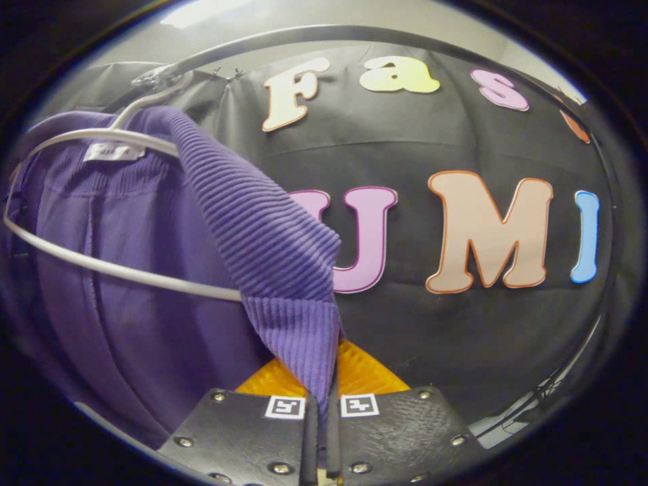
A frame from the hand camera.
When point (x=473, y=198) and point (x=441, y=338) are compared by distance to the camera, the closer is point (x=473, y=198).
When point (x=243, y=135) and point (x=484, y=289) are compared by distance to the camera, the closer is point (x=484, y=289).
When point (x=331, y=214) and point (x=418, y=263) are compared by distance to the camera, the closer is point (x=418, y=263).
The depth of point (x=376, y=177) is 47 cm.
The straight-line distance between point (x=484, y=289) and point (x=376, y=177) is 40 cm.
